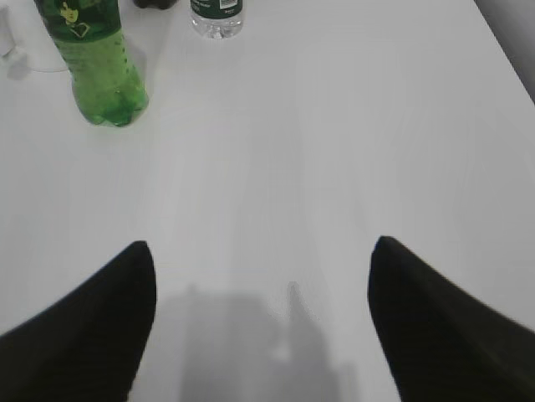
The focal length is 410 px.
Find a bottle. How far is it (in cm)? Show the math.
Location: (216, 18)
Endpoints: (192, 19), (242, 19)
Apparent span = 242 - 192 = 50 px
Real span ~ 5.0 cm
Distance = focal length * real span / apparent span = 410 * 5.0 / 50 = 41.0 cm
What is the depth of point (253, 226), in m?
0.312
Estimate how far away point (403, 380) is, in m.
0.100
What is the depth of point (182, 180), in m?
0.332
